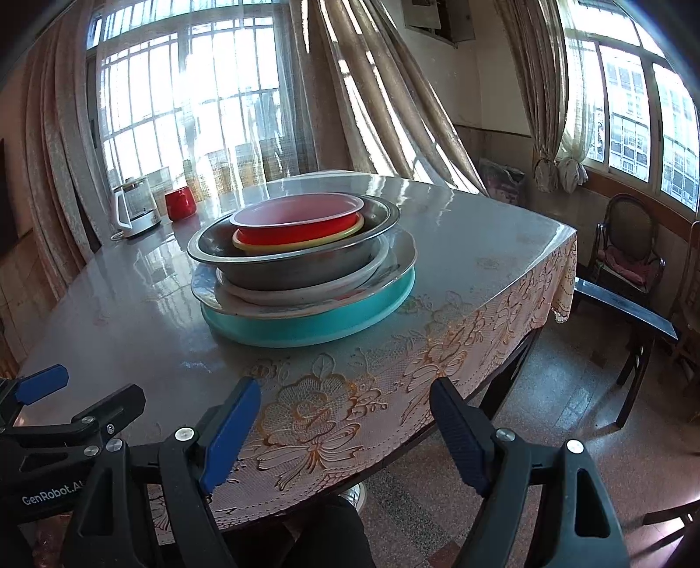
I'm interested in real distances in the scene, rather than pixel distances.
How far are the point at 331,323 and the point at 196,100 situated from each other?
1.397 metres

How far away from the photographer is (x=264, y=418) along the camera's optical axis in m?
0.139

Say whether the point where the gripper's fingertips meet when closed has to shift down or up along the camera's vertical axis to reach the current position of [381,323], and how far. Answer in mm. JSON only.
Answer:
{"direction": "up", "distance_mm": 23}

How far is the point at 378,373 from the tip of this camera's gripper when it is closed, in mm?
42

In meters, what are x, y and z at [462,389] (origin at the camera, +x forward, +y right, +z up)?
(0.284, 0.140, -0.101)

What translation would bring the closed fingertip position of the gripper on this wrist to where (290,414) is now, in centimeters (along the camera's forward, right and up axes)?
(1.3, -3.2, -2.6)

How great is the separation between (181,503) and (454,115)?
2.444 metres

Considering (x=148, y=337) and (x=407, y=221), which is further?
(x=407, y=221)

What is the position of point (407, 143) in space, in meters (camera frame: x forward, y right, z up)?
(1.080, 0.298, 0.762)

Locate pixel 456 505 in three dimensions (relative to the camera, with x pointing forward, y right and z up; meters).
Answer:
(0.659, 0.379, -0.677)

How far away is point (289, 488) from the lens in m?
0.186

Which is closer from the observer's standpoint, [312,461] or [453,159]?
[312,461]

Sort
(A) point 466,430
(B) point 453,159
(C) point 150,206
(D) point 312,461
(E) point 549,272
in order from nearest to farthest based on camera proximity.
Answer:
1. (A) point 466,430
2. (D) point 312,461
3. (E) point 549,272
4. (C) point 150,206
5. (B) point 453,159

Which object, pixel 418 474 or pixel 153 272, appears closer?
pixel 153 272

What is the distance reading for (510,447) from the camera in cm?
6.2

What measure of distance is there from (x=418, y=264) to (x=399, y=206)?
234 millimetres

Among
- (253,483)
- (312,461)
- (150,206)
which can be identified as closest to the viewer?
(253,483)

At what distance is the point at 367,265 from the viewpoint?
0.191 meters

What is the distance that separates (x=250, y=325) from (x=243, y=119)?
1245 mm

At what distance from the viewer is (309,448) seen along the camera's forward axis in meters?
0.167

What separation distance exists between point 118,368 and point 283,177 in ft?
3.979

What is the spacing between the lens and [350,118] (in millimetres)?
981

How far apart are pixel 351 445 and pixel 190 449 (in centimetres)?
16.0

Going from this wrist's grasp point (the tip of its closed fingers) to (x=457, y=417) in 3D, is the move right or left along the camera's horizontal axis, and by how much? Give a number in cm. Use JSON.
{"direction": "right", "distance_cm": 3.9}

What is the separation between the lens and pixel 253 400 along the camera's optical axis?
0.342 feet

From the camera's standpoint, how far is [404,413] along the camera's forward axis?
0.731 ft

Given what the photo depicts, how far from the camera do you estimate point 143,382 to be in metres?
0.164
